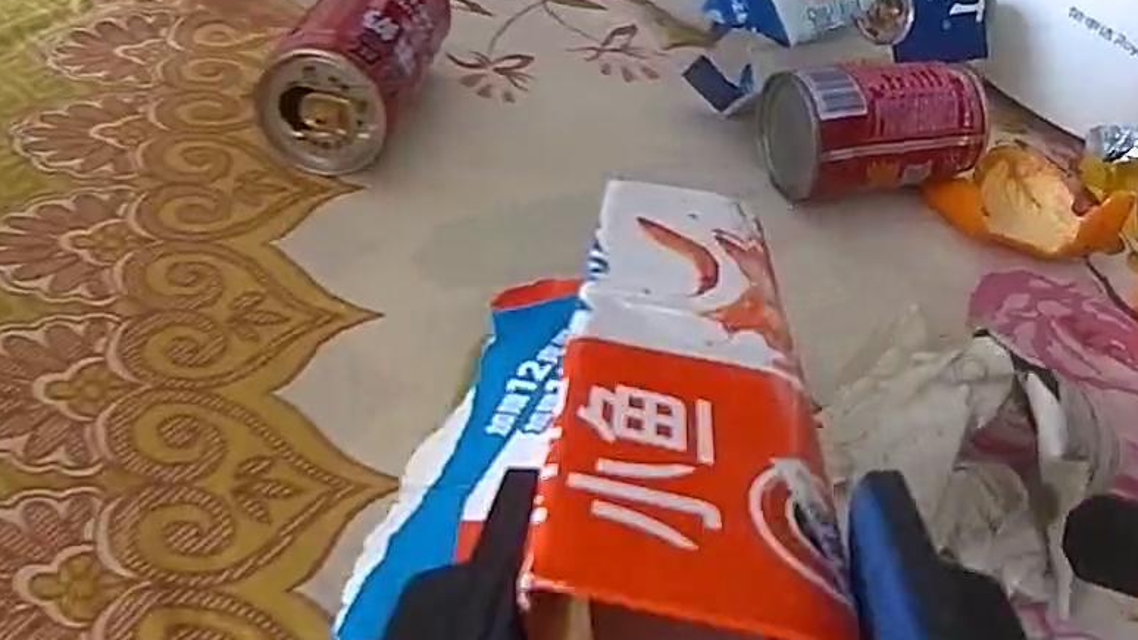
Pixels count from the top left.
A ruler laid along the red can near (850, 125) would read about 95 mm.
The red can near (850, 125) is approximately 49 mm in width.
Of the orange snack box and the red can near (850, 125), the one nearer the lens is the orange snack box.
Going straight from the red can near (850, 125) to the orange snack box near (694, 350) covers 219 mm.
